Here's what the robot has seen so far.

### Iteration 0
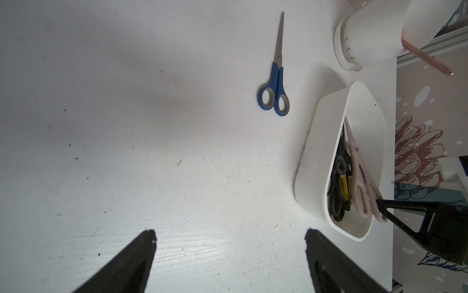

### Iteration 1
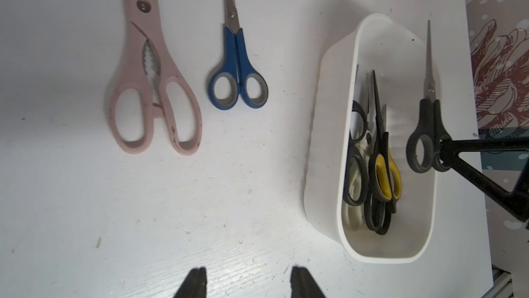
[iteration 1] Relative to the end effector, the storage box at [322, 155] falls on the right.
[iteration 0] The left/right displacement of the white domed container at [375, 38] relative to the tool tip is 271 mm right.
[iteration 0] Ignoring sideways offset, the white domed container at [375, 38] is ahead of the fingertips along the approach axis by 294 mm.
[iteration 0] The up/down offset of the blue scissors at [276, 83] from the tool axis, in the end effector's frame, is 48 mm up.
